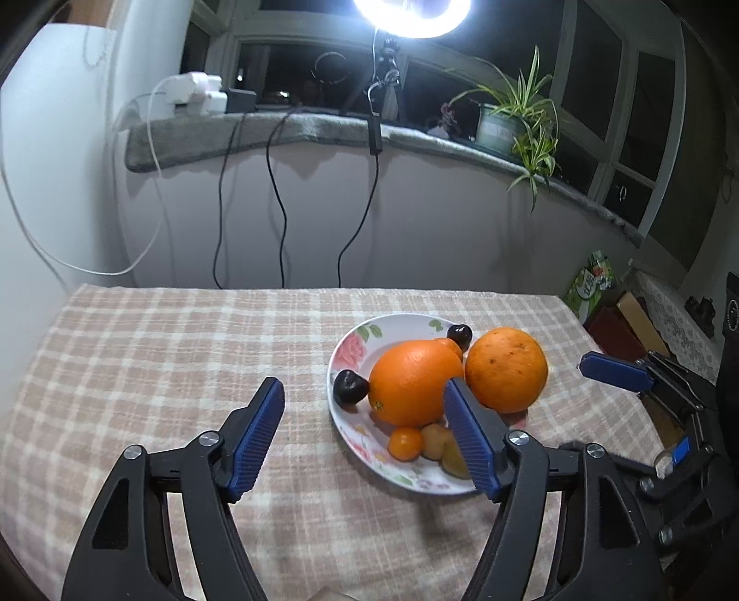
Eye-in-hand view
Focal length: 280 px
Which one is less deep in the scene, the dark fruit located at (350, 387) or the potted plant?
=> dark fruit
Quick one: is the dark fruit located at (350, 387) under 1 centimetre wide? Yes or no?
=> no
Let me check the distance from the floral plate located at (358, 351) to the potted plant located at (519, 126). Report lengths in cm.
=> 56.3
